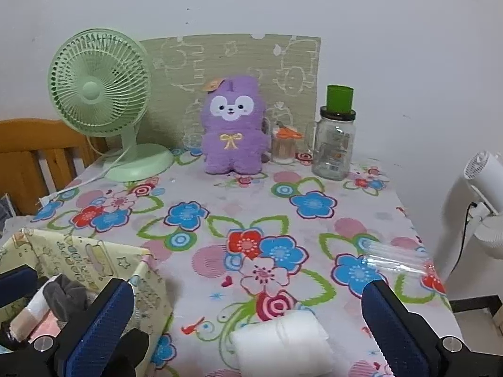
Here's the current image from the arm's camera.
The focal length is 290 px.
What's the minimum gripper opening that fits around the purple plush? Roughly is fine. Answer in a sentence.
That'd be about 122 mm.
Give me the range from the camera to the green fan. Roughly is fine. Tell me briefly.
Close to 425 mm.
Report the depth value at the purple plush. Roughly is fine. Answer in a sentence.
The depth is 568 mm.
